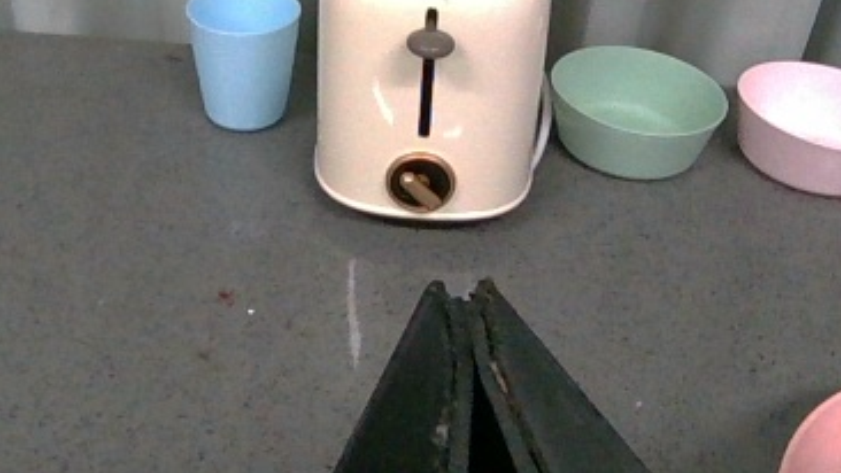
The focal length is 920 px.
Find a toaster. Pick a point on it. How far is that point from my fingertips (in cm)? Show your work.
Where the fingertips would meet: at (445, 314), depth ≈ 10.2 cm
Toaster: at (435, 28), depth ≈ 46.5 cm
Forward = object depth - fingertip depth = 46.5 - 10.2 = 36.3 cm
Right of the fingertips ≈ 2.7 cm
Down from the fingertips ≈ -6.8 cm
Straight-line distance = √(forward² + right² + down²) = √(36.3² + 2.7² + (-6.8)²) = 37.0 cm
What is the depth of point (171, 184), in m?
0.590
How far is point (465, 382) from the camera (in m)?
0.081
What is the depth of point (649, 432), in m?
0.430
